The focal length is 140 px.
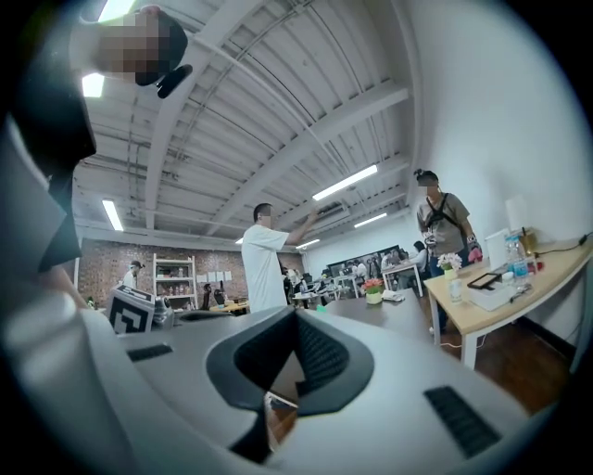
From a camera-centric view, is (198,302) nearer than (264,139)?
No

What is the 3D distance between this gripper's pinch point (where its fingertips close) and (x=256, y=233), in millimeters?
1019

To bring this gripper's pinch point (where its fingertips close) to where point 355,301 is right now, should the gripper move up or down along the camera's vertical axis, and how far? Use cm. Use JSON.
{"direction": "down", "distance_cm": 57.7}

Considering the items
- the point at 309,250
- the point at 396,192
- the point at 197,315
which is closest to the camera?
the point at 197,315

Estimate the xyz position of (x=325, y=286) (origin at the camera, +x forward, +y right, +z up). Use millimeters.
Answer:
(2362, 505, -896)

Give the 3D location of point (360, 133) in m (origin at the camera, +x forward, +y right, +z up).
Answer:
(1.981, 1.104, 1.774)

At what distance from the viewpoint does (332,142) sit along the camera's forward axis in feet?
6.951

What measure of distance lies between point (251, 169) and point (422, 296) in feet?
14.317

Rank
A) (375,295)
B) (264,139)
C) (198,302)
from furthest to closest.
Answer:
(198,302), (264,139), (375,295)

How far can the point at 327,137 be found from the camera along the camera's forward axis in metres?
1.660

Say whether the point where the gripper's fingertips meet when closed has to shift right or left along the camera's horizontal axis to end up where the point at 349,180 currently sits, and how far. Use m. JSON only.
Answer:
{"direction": "right", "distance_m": 0.904}

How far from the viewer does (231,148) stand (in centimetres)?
183.8

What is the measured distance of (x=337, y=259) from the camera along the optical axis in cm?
538.5

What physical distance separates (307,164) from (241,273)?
4154mm

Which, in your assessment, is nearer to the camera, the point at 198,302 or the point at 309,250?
the point at 198,302

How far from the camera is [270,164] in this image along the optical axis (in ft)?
7.118

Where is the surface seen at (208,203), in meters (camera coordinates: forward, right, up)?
(2.973, -2.130, 0.763)

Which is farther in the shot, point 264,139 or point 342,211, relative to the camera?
point 342,211

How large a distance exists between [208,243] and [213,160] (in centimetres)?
305.9

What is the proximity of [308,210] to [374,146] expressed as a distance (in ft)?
7.303

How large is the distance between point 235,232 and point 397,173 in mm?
5385

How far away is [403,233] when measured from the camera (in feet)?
13.885

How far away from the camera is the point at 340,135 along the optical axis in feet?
6.577

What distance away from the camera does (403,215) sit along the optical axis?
4.264 meters

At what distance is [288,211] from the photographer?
4195mm

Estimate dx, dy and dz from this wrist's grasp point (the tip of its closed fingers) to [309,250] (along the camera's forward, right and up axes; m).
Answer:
(5.562, 0.532, -0.578)

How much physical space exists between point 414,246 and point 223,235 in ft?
18.533
